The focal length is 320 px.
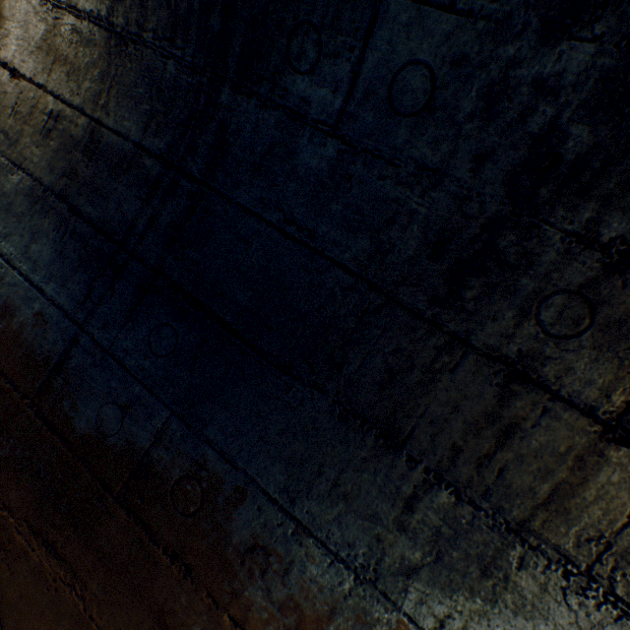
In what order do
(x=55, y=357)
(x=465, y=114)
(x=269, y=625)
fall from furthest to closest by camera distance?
(x=55, y=357), (x=269, y=625), (x=465, y=114)

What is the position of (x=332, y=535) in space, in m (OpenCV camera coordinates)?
(0.05, 0.59, 0.85)

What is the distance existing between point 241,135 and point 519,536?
1.36 m

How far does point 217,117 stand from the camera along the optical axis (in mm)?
1052

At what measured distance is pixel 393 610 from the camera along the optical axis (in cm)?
79

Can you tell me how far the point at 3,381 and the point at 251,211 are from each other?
3.77 feet

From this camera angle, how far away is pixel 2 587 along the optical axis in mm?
1070

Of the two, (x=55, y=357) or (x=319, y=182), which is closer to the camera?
(x=319, y=182)

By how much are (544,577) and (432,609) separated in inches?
10.8

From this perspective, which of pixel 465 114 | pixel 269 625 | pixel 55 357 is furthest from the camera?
pixel 55 357

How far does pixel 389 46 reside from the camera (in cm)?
78

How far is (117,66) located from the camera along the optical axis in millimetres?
1190

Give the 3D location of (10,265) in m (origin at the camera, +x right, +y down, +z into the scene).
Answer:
(-1.22, -0.20, 1.26)

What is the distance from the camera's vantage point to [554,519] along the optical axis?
740mm

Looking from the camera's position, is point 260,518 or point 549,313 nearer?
point 549,313

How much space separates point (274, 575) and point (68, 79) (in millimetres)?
1944

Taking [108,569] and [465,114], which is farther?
[108,569]

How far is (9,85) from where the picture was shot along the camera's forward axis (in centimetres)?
140

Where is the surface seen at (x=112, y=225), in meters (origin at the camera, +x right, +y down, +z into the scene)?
(-0.75, -0.33, 1.17)

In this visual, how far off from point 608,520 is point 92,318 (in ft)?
5.22

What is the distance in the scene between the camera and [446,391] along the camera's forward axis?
82 cm

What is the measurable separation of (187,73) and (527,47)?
100cm

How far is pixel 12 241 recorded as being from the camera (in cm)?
128
